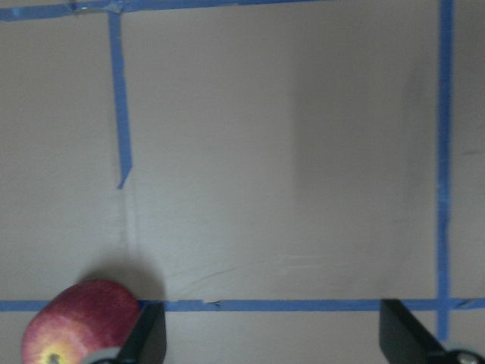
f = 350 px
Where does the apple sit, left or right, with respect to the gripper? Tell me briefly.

My answer: left.

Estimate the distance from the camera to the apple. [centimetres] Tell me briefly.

25.3 cm or so.

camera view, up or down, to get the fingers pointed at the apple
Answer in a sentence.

Shift down.

